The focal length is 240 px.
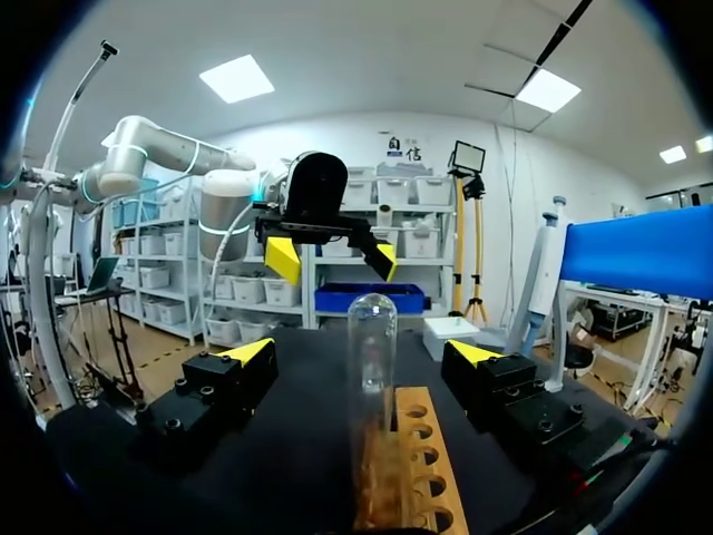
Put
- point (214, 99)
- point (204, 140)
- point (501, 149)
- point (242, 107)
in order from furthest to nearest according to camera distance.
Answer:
point (204, 140)
point (501, 149)
point (242, 107)
point (214, 99)

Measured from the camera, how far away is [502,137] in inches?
86.42

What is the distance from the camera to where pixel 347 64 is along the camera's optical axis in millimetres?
1525

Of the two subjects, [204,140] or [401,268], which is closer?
[401,268]

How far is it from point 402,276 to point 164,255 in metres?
2.648

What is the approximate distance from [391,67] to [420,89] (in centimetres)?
43.6

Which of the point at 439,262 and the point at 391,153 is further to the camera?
the point at 391,153

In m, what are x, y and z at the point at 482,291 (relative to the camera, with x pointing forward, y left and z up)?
(2.212, -1.273, -0.325)

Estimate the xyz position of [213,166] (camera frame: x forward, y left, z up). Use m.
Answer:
(0.546, 0.429, 0.272)

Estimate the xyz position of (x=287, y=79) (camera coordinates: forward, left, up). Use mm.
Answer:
(1681, 700, 1729)

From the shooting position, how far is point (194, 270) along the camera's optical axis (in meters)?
2.183

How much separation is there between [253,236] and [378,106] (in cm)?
192.1

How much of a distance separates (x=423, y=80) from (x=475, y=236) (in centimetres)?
163.9

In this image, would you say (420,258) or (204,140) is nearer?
(420,258)

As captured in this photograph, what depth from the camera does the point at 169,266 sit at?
97.87 inches

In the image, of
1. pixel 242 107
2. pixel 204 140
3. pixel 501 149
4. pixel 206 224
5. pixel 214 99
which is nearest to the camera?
pixel 206 224

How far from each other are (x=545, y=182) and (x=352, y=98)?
251.3 centimetres

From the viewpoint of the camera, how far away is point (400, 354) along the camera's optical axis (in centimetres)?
50.2

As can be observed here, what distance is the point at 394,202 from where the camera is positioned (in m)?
1.835

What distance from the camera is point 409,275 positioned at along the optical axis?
2.312m

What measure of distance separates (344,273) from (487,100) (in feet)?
8.002

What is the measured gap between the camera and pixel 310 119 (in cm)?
238.7

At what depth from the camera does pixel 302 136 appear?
2393mm
